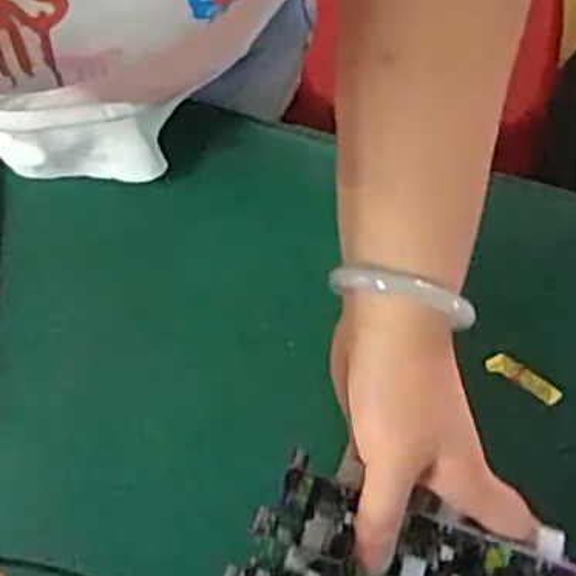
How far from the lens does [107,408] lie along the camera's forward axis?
571 mm

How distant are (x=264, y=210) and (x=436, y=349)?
0.812ft

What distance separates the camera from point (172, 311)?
0.595 m

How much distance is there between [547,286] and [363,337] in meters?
0.226

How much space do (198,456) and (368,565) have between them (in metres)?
0.200

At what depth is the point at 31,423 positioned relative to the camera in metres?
0.549

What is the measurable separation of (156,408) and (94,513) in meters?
0.077

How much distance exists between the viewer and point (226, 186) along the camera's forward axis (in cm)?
60.7

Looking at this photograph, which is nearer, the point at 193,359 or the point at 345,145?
the point at 345,145

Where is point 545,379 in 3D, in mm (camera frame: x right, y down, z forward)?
(157, 56, 544)

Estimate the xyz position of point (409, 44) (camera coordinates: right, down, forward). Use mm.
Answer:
(51, -102, 375)

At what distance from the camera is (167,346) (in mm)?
590

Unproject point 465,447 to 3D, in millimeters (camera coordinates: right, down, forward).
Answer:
(77, 69, 387)

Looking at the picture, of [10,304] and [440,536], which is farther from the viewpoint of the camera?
[10,304]

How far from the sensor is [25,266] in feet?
1.874

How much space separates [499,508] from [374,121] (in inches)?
7.20

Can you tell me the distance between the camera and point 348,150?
15.79 inches

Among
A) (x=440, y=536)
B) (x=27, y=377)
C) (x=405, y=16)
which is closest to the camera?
(x=405, y=16)

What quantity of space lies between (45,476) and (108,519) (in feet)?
0.155

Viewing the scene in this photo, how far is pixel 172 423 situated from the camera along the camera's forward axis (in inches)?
22.71

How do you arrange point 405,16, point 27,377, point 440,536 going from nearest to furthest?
1. point 405,16
2. point 440,536
3. point 27,377

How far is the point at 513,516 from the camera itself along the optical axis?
40.7 cm
